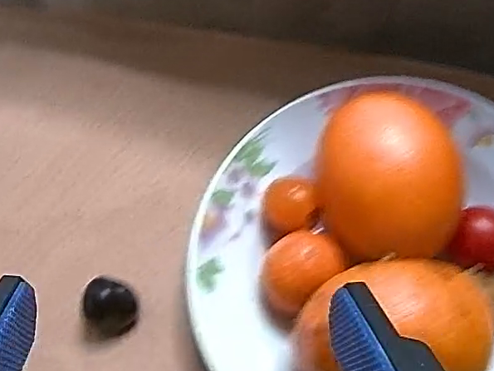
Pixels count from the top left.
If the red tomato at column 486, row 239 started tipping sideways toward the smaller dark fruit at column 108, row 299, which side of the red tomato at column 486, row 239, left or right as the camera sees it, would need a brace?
left
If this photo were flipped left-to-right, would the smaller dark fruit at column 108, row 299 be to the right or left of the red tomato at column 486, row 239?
right
